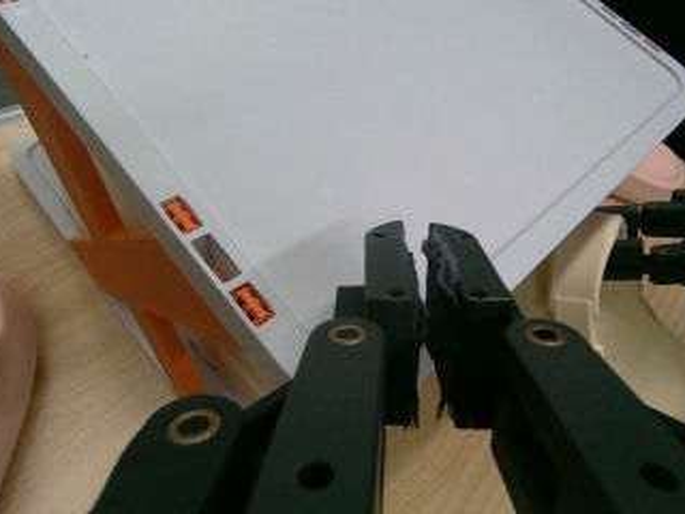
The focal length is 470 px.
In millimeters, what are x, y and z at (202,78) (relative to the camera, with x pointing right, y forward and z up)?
(-39, 132, 50)

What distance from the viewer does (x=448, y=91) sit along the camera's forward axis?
159mm

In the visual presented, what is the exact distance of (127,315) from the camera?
25.2 cm

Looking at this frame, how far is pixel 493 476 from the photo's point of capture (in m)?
0.265

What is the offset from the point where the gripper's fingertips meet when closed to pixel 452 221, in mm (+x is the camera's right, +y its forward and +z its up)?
(14, 18, 12)

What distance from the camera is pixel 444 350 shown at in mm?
84

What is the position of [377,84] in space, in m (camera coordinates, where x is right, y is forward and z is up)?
(0.012, 0.151, 0.056)

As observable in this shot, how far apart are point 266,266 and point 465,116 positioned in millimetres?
90

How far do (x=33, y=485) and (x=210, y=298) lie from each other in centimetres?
18.1

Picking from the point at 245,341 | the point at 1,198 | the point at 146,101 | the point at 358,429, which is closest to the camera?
the point at 358,429

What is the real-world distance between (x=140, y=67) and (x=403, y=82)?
0.080 metres

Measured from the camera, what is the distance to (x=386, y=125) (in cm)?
14.2

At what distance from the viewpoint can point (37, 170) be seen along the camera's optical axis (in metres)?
0.286

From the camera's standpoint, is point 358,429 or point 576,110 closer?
point 358,429

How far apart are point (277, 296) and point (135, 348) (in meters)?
0.187

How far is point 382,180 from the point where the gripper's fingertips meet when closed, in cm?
3.1

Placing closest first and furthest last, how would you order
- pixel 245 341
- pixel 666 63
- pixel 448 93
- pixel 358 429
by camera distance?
1. pixel 358 429
2. pixel 245 341
3. pixel 448 93
4. pixel 666 63

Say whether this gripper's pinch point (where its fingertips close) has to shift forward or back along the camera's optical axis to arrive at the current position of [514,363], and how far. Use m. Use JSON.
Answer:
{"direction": "back", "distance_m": 0.043}

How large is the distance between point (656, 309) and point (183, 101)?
0.396m

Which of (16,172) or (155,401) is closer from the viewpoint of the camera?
(155,401)

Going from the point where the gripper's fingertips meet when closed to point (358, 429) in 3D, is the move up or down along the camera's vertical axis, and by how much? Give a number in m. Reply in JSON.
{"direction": "down", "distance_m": 0.018}

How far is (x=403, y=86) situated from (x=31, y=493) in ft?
0.768

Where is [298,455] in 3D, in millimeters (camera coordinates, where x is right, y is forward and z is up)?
(-5, 51, -22)

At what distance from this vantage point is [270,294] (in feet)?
0.336

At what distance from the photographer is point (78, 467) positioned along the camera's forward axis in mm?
222

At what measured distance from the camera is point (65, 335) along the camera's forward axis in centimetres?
25.2

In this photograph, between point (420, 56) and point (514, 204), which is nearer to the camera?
point (514, 204)
